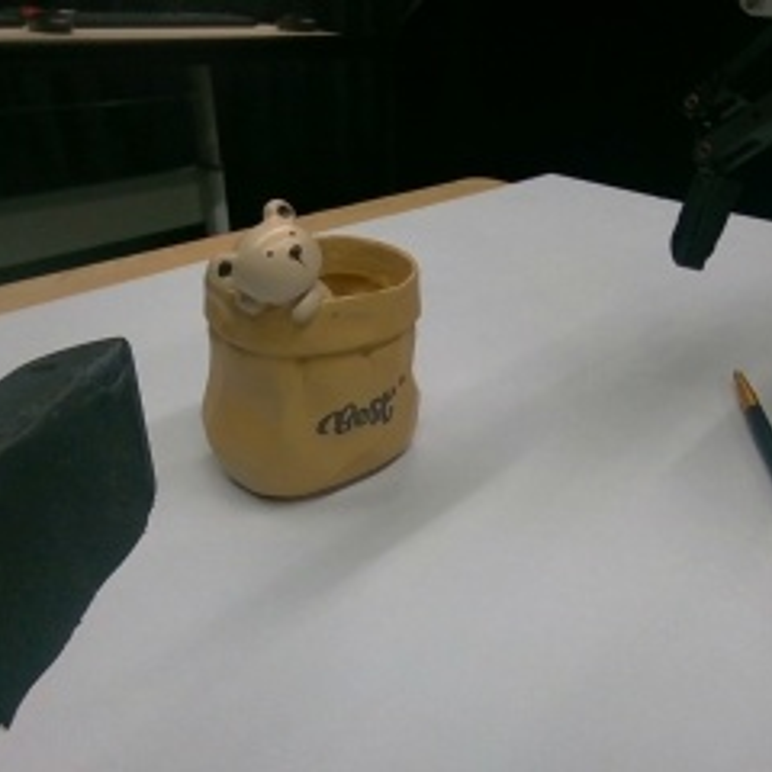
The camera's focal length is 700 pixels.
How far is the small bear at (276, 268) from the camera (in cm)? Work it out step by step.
Real size ~ 3.1 cm
Endpoints: (244, 236), (317, 309)
Size in pixels = sqrt((317 - 244)**2 + (309 - 236)**2) = 103 px
Distance = focal length * real size / size in pixels = 700 * 3.1 / 103 = 21.1 cm
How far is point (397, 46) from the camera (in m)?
1.543
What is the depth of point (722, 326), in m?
0.419
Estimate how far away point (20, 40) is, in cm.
104.7
